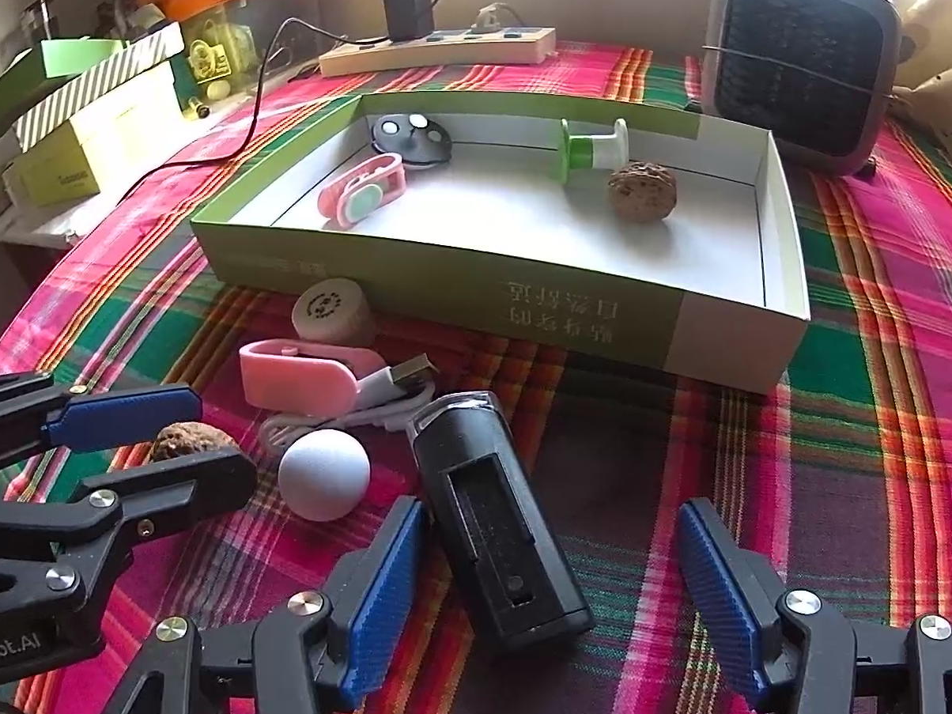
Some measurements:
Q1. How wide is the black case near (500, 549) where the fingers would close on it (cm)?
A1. 2.3 centimetres

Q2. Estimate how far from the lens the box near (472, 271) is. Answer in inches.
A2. 5.6 inches

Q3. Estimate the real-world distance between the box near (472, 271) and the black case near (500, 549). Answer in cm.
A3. 8.2 centimetres

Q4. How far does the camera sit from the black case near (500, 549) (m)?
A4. 0.100 metres

